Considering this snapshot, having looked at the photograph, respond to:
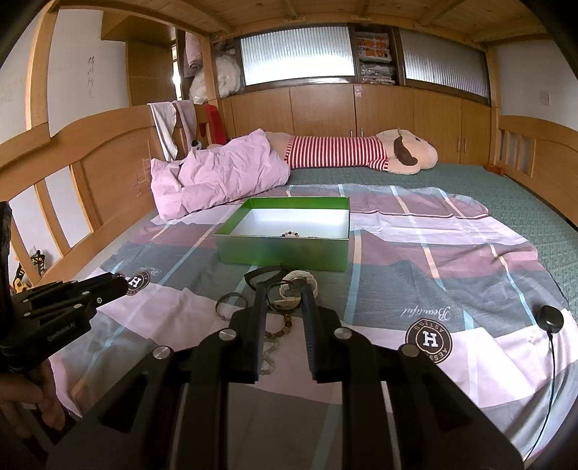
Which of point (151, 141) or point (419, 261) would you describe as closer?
point (419, 261)

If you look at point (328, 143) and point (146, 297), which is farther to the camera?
point (328, 143)

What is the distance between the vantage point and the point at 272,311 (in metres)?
0.349

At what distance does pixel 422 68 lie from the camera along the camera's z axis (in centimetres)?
89.6

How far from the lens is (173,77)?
208.0cm

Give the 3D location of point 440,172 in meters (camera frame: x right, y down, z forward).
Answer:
(0.798, -0.321, 0.917)

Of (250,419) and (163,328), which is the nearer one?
(250,419)

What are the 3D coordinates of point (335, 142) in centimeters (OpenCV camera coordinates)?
(26.0, -48.2, 107.3)

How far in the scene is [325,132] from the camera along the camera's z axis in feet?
4.044

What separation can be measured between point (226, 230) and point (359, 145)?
0.869m

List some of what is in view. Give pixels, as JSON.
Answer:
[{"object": "white watch", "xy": [314, 285]}, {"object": "bangle", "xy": [229, 306]}, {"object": "cable", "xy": [552, 367]}, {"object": "thin ring", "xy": [284, 296]}]

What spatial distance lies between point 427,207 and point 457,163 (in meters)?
0.960

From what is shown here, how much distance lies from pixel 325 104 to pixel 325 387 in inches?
52.90

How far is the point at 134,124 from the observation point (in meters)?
0.617

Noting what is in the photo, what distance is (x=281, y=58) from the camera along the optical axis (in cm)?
108.3

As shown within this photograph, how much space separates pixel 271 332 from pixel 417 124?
1.397 m

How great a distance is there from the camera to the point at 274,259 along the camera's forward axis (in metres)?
0.435

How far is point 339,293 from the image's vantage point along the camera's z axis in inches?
14.43
